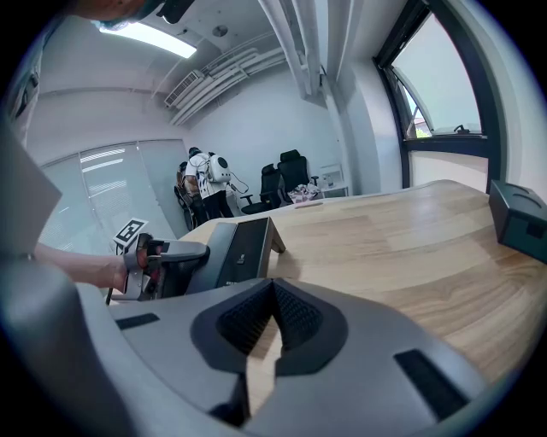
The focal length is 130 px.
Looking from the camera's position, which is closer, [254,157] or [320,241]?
[320,241]

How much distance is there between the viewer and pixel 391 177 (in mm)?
988

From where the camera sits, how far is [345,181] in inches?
72.02

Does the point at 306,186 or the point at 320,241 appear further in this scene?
the point at 306,186

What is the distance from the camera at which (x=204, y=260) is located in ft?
0.63

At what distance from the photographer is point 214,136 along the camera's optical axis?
2486 mm

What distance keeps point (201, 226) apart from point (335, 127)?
2.01 metres

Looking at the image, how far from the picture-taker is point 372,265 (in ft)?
0.58

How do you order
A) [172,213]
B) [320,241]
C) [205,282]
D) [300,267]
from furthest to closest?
[172,213] > [320,241] > [300,267] > [205,282]

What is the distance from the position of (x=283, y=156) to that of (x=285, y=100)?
1.06 meters

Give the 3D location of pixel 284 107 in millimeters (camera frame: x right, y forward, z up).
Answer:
(185, 1911, 1947)

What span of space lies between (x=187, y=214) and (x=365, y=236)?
9.334 ft

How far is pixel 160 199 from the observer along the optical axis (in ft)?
6.78

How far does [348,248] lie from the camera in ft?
0.76

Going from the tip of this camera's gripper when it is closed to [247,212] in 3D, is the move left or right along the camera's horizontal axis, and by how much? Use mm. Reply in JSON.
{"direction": "left", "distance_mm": 432}

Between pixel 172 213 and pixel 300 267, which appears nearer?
pixel 300 267

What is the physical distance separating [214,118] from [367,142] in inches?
115.63

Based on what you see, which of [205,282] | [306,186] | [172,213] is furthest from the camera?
[172,213]

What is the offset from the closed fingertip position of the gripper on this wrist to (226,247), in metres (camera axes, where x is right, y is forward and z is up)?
(-0.072, 0.101, 0.000)

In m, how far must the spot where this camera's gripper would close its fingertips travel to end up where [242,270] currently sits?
0.07

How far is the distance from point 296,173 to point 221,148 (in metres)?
1.73

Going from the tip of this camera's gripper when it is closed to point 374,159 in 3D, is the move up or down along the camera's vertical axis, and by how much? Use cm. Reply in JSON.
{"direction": "up", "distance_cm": 63.0}

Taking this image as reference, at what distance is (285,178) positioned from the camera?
88.65 inches

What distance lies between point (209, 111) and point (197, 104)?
0.40 metres

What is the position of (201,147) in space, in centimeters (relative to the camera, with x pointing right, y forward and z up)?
(-173.8, 265.6, 164.7)

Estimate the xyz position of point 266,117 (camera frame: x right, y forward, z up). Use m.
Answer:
(-0.141, 2.068, 1.835)

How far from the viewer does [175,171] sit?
2.42 metres
